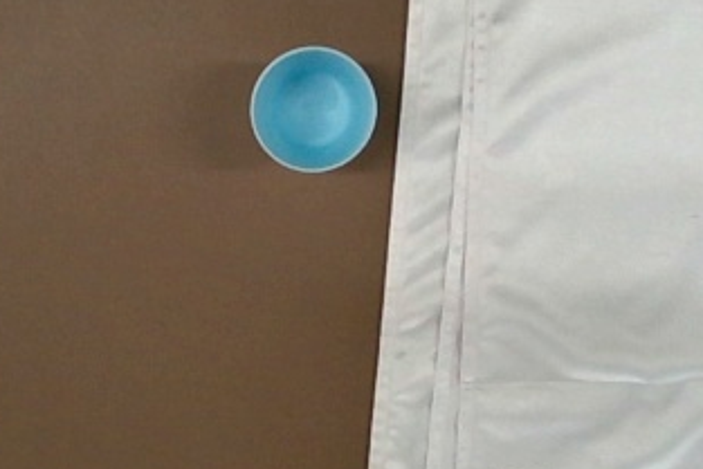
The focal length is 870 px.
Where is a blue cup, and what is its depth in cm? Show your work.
Position in the image: (313, 102)
Edges: (250, 109), (376, 109)
Size in the image = 376 - 250 = 126 px
Actual size: about 8.3 cm
Distance from the camera = focal length * actual size / size in the image = 870 * 8.3 / 126 = 57.3 cm
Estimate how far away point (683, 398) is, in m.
0.62
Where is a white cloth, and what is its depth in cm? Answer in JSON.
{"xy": [697, 281], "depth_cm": 61.7}
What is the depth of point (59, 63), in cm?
61.3
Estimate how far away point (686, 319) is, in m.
0.62
